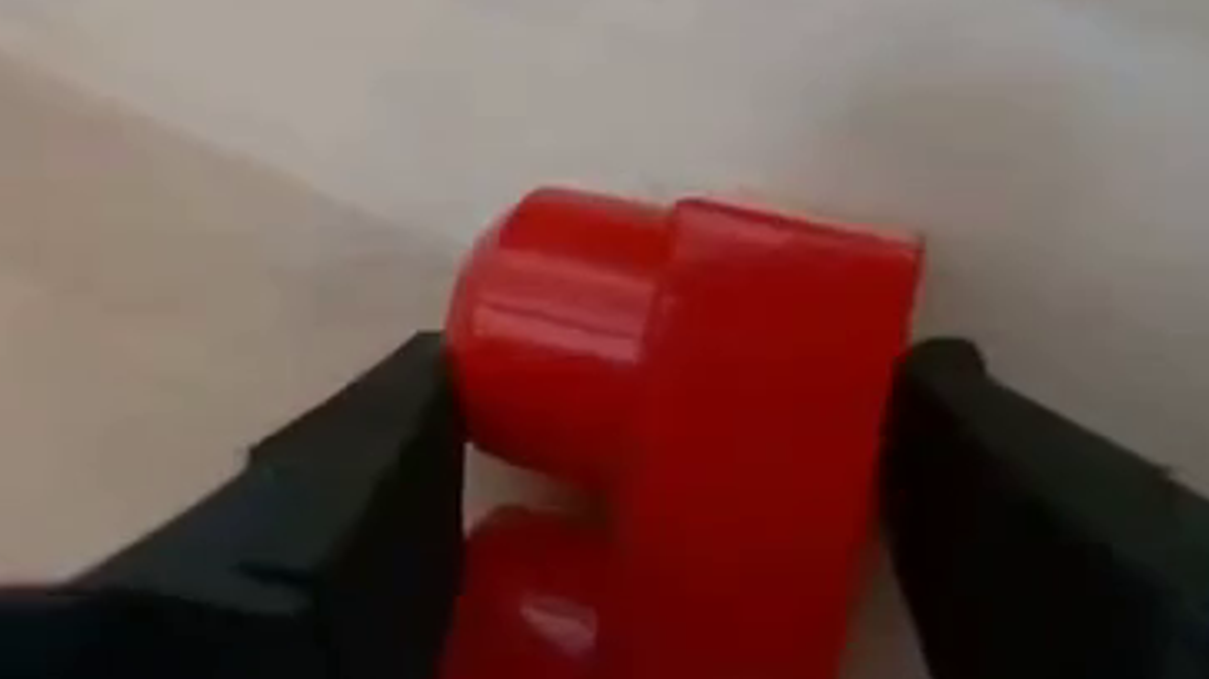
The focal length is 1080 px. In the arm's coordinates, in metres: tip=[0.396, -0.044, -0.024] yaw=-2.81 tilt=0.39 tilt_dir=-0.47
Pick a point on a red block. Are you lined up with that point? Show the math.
Red block: pixel (661, 457)
Where the gripper would land: (687, 370)
Gap right in the picture ≈ 0.003 m
Gap up in the picture ≈ 0.000 m
Picture right, in the arm's axes = (cos(yaw), sin(yaw)) = (cos(-2.81), sin(-2.81)) = (-0.946, -0.326)
Picture up, in the arm's axes = (-sin(yaw), cos(yaw)) = (0.326, -0.946)
Move = gap right * picture right + gap up * picture up = 0.003 * (-0.946, -0.326) + 0.000 * (0.326, -0.946) = (-0.003, -0.001) m
Goal = tip + move = (0.396, -0.044) + (-0.003, -0.001) = (0.393, -0.045) m
Distance to move = sqrt((-0.003)^2 + (-0.001)^2) = 0.003 m
Lined up (within 0.02 m)? 0.003 < 0.02, so yes
